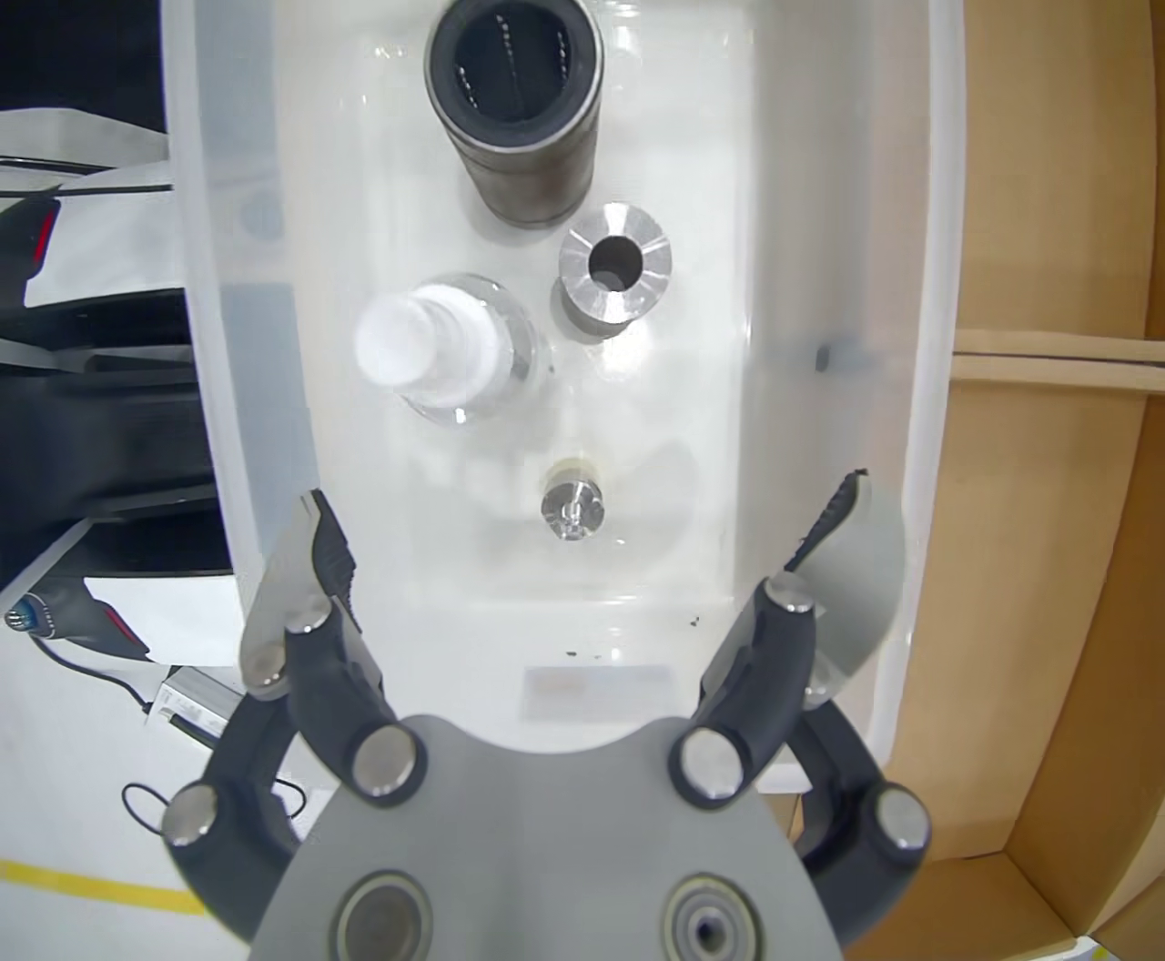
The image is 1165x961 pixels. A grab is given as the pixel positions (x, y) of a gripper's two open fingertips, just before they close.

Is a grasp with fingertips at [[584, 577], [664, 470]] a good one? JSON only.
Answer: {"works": false, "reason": "slips"}

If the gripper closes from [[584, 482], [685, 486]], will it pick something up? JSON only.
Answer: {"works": false, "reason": "finger_hits_object"}

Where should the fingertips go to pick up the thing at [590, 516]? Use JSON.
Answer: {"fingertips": [[522, 492], [623, 496]]}

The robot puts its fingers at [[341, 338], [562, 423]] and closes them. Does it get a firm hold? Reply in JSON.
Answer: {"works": true}

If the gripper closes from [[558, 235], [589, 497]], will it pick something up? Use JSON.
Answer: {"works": false, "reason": "misses"}

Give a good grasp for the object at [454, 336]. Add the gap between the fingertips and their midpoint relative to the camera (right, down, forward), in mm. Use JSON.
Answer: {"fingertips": [[412, 494], [520, 197]], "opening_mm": 71, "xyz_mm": [-24, -24, 98]}

